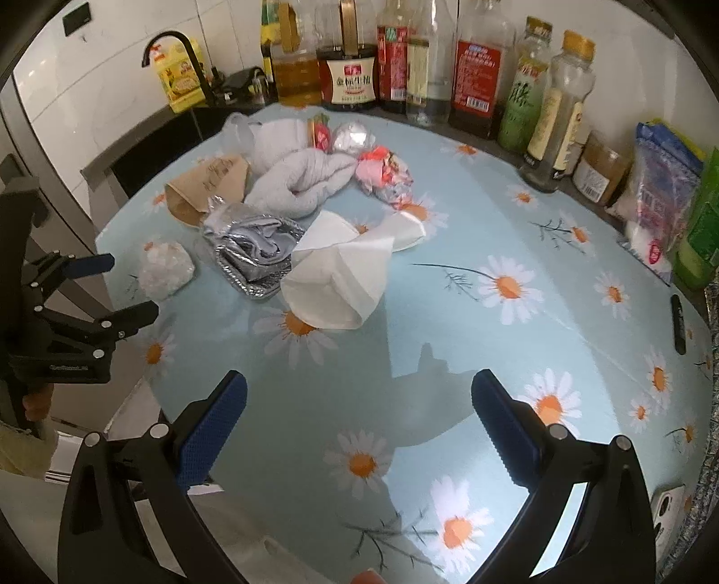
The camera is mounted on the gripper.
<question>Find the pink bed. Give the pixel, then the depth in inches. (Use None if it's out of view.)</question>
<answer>None</answer>
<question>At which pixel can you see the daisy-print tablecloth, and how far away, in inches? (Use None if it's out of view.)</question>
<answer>column 450, row 315, 7 in</answer>
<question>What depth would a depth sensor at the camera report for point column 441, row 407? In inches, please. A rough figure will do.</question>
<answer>6</answer>
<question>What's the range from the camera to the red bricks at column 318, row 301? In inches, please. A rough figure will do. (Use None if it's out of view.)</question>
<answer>None</answer>
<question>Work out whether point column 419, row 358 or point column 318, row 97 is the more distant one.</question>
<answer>point column 318, row 97</answer>
